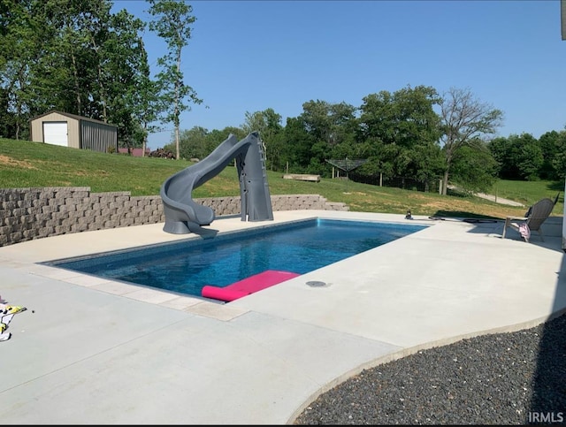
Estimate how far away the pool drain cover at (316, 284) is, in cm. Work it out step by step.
Opposite edges: (306, 284), (326, 284)
Physical span ≈ 28.9 cm
Span in pixels = 326 - 306 = 20 px
Focal length ≈ 420 px
Distance from the camera = focal length × physical span / span in pixels = 420 × 28.9 / 20 = 606.9 cm
